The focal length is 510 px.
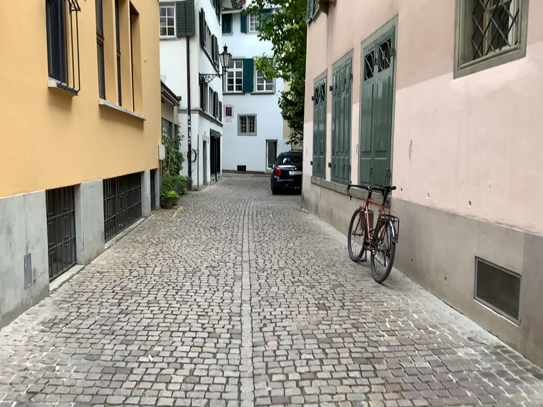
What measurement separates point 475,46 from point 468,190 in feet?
4.14

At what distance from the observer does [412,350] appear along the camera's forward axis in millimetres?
3790

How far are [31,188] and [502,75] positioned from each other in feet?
13.4

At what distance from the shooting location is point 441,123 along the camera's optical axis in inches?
195

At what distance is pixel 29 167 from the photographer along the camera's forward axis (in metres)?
4.57

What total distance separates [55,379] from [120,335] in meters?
0.82

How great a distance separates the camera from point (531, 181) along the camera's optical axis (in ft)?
11.7

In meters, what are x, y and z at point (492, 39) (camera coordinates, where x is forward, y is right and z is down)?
(4.32, 1.83, -1.36)

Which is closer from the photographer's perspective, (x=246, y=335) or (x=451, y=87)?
(x=246, y=335)

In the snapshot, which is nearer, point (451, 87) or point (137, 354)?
point (137, 354)

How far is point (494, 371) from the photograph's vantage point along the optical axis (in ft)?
11.1

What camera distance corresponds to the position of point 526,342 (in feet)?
11.9

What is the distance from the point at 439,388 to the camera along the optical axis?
125 inches

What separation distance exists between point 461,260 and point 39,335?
3.56 metres

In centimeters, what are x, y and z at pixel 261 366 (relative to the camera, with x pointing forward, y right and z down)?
(356, -7, 114)

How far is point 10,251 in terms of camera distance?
4.21m

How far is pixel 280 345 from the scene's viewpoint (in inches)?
155

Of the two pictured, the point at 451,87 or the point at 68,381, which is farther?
the point at 451,87

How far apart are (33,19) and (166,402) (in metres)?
3.62

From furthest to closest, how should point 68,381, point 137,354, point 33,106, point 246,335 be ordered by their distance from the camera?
1. point 33,106
2. point 246,335
3. point 137,354
4. point 68,381

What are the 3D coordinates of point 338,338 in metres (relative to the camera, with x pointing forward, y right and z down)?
(4.08, 0.53, 1.07)

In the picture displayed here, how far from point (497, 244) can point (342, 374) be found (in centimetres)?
163

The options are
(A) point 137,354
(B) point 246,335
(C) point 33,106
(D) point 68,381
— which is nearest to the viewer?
(D) point 68,381
